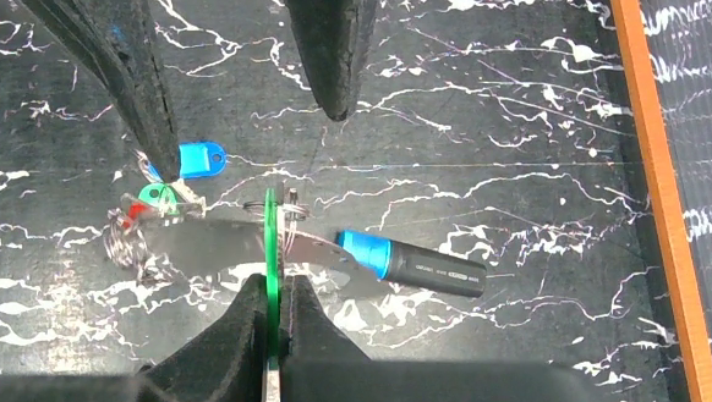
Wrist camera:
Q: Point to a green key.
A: [272, 224]
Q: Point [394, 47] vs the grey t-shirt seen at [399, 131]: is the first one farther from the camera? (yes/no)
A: not in this picture
